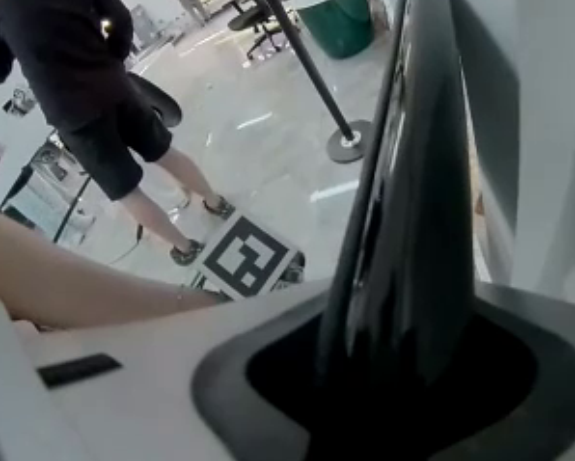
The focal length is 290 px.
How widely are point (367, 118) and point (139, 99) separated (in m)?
1.168

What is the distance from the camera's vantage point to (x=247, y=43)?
3505mm

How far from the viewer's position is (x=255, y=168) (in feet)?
6.102

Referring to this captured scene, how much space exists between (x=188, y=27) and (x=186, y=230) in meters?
5.518

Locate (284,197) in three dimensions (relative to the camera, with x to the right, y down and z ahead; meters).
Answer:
(-0.018, -0.169, 1.583)

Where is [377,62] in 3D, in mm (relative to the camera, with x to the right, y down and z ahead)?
(588, -1179, 1767)

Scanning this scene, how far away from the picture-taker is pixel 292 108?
200.6 centimetres

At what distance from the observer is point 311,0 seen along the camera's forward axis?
1709mm

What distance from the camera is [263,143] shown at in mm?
1965

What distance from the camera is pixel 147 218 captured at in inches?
58.08

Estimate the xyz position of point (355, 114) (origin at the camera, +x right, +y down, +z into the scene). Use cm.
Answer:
(38.2, -67.4, 160.1)

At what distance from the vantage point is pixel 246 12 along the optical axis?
2.773 m

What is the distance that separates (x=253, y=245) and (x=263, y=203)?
1.417m

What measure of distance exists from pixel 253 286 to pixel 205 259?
4.4cm

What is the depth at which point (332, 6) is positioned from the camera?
167.3 centimetres

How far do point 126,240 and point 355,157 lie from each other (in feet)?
6.030

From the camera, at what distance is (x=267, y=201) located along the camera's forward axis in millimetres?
1645
